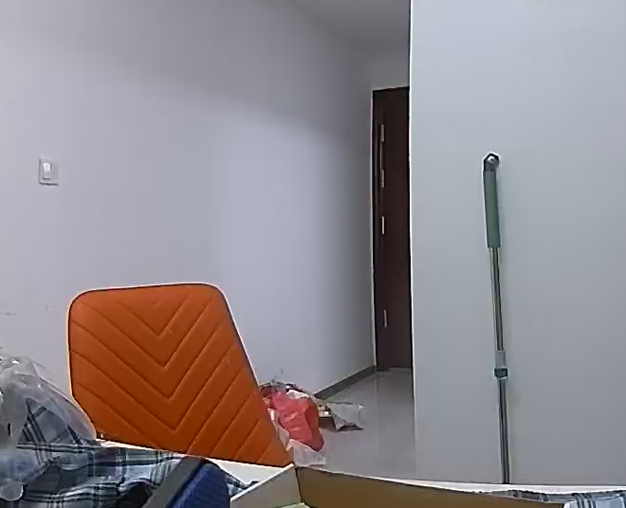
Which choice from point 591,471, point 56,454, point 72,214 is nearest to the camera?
point 56,454

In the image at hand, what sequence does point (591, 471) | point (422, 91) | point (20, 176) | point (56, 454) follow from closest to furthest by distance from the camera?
point (56, 454)
point (591, 471)
point (422, 91)
point (20, 176)

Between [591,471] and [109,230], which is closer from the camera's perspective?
[591,471]

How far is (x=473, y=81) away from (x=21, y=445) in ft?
4.508

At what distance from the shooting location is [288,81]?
135.43 inches

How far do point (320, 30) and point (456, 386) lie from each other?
2.980 metres

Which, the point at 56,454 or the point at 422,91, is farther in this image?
the point at 422,91

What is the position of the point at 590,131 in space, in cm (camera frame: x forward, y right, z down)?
(131.5, 67.6, -31.9)

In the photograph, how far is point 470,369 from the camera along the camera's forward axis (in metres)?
1.461

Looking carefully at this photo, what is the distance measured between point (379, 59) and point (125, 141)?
2.740 meters

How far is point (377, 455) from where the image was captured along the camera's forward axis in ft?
8.744

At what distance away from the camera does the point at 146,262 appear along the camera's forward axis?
2418 millimetres

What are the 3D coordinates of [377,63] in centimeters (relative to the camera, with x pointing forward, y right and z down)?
(448.1, 45.6, -151.8)

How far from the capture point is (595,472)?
1.296 m

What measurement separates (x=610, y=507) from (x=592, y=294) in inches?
39.41

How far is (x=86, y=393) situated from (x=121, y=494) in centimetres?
57.7

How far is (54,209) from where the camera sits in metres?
1.986

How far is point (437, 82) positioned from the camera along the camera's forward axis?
1.512 metres

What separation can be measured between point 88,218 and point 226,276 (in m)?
0.930

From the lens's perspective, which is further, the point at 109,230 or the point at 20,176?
the point at 109,230

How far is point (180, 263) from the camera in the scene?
2618mm

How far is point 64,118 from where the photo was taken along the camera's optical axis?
2.003 metres

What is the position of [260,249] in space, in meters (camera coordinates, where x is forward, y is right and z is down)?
(3.195, -0.291, -0.025)
